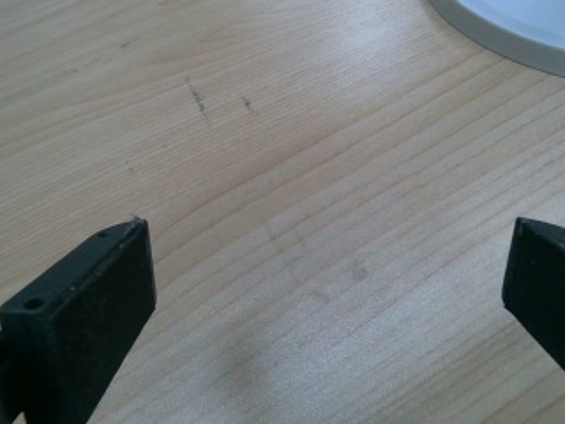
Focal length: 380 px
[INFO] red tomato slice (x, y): Can't see any red tomato slice
[INFO] bare table in frame: Yes
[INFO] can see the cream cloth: No
